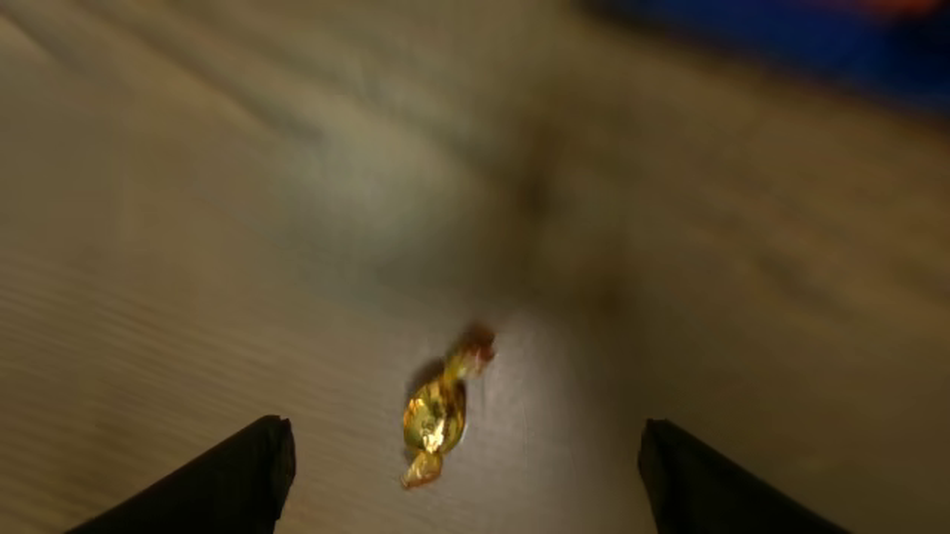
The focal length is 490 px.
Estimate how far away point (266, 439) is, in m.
0.085
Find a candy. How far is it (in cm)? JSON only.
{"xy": [435, 413], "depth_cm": 16.6}
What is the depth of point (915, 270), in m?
0.160
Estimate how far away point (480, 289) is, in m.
0.169
